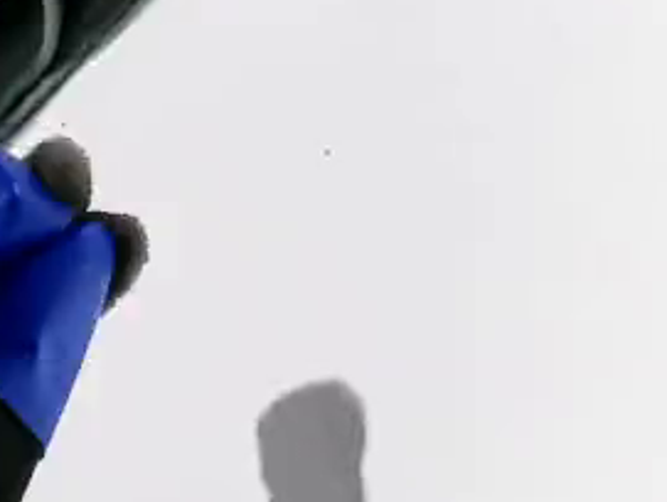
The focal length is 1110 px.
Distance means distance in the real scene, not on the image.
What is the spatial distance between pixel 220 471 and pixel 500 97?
0.07m

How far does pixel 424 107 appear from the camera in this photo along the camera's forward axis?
0.584 ft

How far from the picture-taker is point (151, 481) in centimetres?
19.6

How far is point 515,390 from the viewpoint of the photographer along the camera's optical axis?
0.492 ft

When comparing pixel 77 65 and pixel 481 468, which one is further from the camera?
pixel 77 65

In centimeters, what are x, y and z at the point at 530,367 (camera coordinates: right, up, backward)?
(2.5, -1.5, -15.0)

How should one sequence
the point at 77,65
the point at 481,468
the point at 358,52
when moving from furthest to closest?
the point at 77,65
the point at 358,52
the point at 481,468

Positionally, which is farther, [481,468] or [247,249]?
[247,249]

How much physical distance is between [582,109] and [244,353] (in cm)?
6.9

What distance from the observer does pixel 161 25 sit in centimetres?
24.3

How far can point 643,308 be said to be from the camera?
142 mm

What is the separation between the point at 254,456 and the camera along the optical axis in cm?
17.9

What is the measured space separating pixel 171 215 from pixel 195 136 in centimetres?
1.7

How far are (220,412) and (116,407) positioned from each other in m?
0.03

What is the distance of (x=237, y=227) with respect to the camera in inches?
7.92

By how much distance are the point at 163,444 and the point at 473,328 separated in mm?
66

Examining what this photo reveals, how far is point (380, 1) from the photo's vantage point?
194 millimetres

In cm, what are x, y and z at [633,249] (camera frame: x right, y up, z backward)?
(3.7, 0.1, -14.5)

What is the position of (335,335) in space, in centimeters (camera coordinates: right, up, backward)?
(0.0, -1.3, -17.6)

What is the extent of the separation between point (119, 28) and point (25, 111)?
1.33 inches

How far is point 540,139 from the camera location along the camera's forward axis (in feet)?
0.53

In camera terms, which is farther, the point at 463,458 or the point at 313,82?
the point at 313,82

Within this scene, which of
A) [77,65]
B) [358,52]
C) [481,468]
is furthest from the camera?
[77,65]
